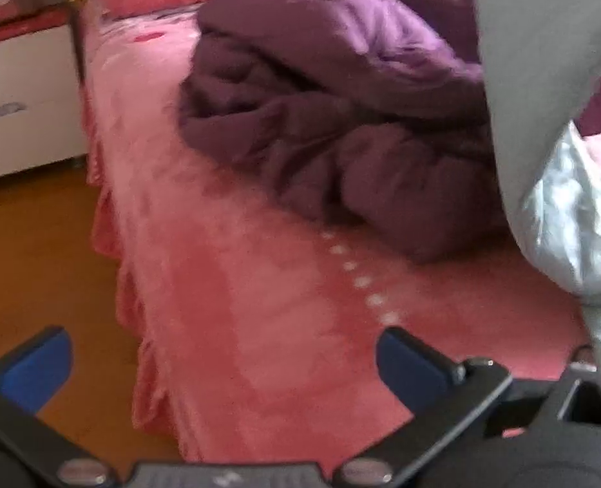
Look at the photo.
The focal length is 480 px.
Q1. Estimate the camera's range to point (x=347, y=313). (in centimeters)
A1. Close to 28.3 cm.

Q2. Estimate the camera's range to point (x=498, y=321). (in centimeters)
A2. Close to 27.6 cm.

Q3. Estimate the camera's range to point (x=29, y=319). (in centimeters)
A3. Close to 78.0 cm.

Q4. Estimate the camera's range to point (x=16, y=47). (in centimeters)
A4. Close to 96.5 cm.

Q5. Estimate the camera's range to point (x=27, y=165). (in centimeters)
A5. Close to 114.1 cm.

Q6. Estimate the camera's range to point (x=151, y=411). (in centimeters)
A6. Close to 49.9 cm.

